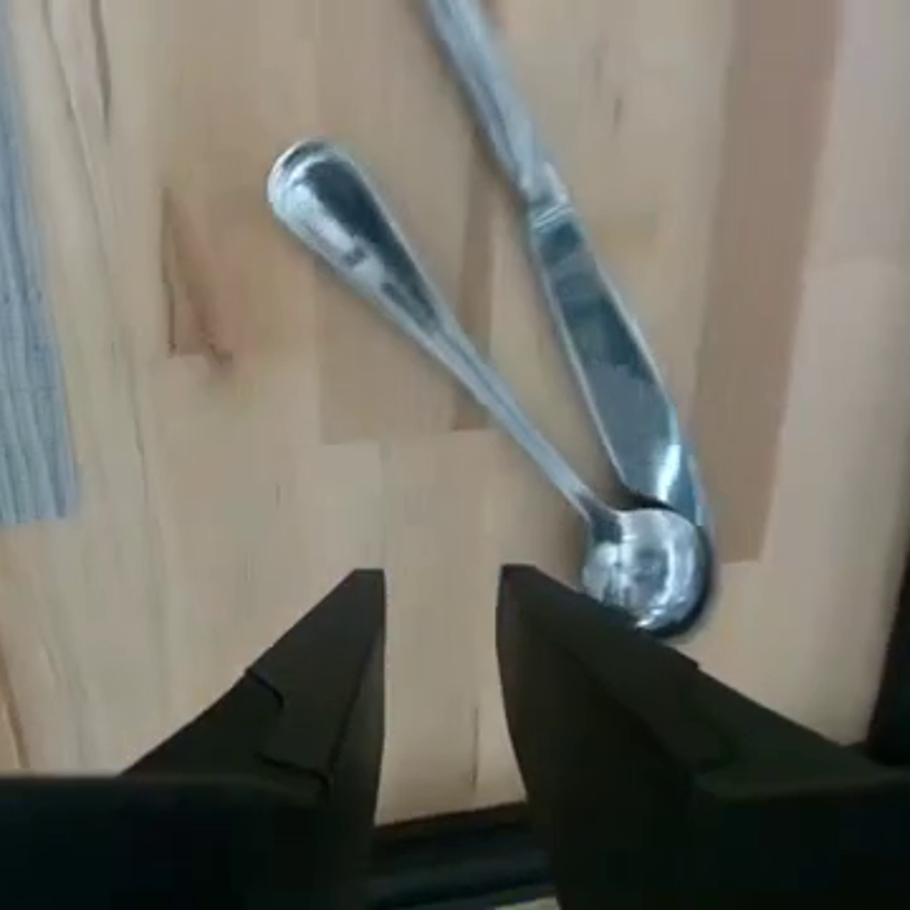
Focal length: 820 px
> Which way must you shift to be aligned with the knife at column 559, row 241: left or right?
Right.
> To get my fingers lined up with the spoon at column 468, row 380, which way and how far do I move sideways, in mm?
18 millimetres right.
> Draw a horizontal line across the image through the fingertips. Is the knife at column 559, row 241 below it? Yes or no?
No.
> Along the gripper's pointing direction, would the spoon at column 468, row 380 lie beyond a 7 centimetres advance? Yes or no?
Yes.
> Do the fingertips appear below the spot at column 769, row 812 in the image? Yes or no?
No.
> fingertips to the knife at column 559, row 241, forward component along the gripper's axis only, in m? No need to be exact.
Approximately 0.11 metres.
